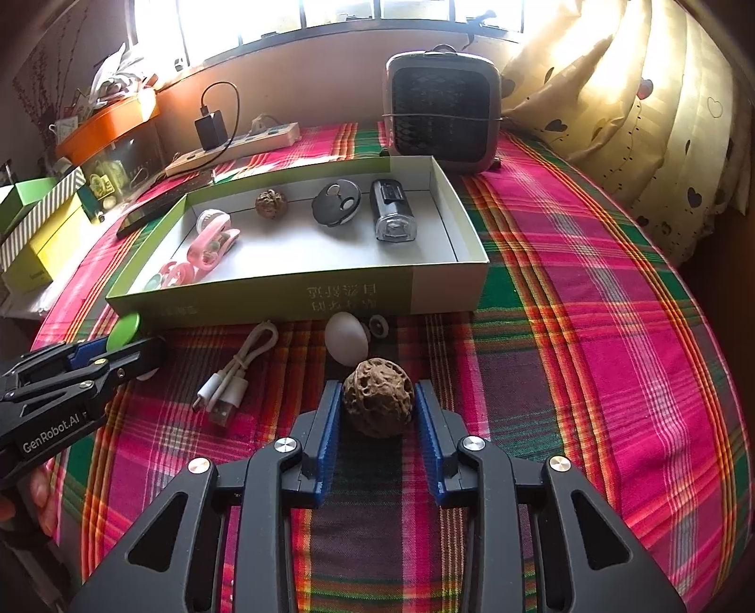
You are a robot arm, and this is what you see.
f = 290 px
Does the brown walnut have a width below 43 millimetres? Yes or no? yes
Look at the flashlight. Is the brown walnut farther from the camera than that, or closer? closer
To reach the white egg-shaped ball, which is stationary, would the flashlight move closer to the camera or farther from the camera? closer
